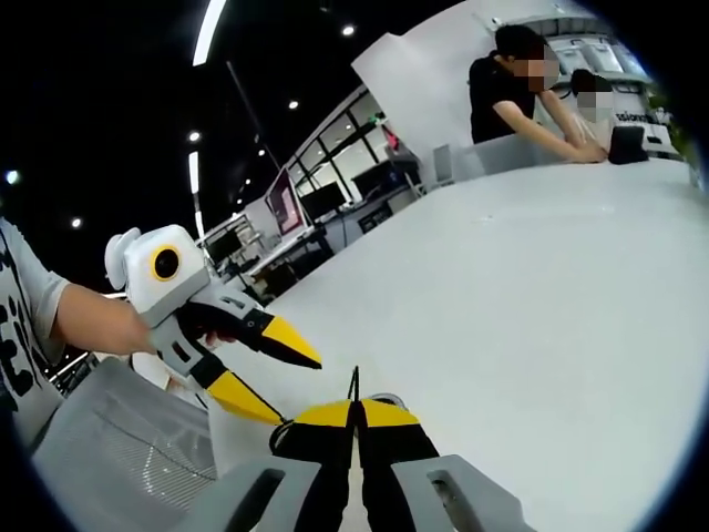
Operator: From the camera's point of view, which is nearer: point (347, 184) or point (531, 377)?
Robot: That's point (531, 377).
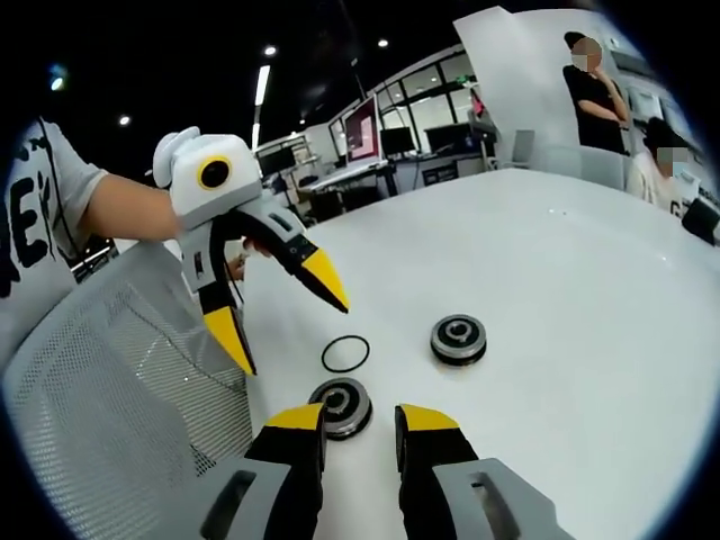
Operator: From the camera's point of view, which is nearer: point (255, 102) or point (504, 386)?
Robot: That's point (504, 386).
